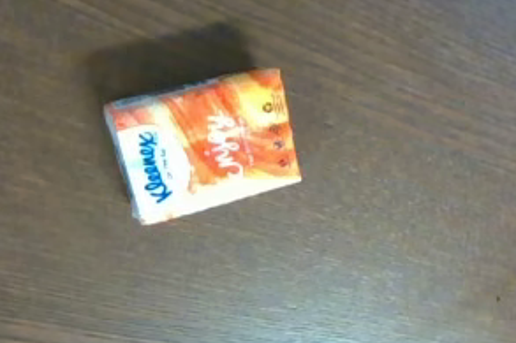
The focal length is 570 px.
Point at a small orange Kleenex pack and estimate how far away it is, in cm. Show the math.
Location: (201, 134)
Edges: (122, 165), (289, 126)
Size in the image = √((289 - 122)² + (165 - 126)²) = 171 px
Real size ≈ 7.3 cm
Depth = focal length × real size / size in the image = 570 × 7.3 / 171 = 24.3 cm
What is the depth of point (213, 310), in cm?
28.6
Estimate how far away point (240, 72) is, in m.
0.270
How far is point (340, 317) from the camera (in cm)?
30.5
